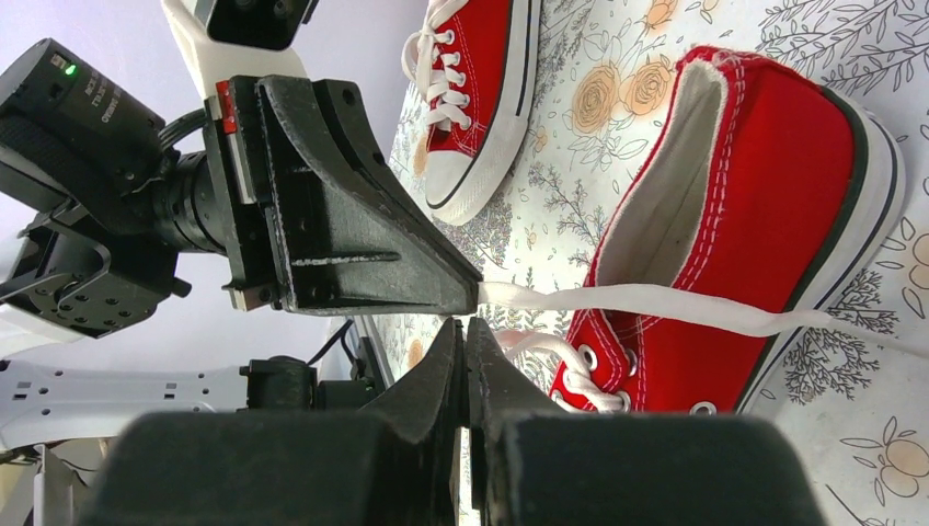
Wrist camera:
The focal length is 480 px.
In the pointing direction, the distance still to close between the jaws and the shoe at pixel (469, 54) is 24.3 cm.
